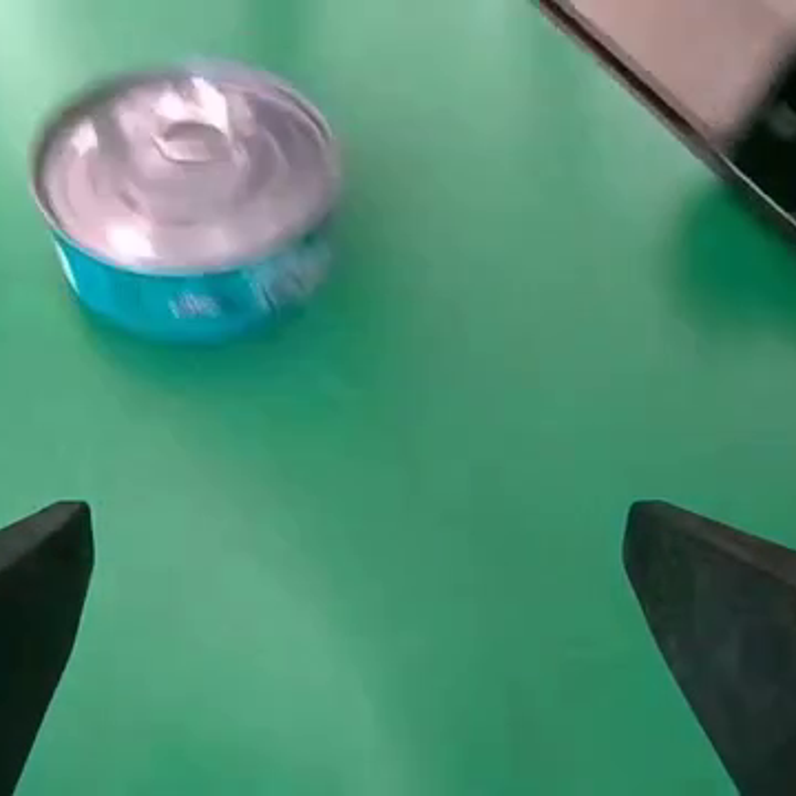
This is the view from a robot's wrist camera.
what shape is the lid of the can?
round
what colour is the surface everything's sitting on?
the surface is green.
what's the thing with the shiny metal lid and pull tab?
a tin can
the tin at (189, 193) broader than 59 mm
Yes
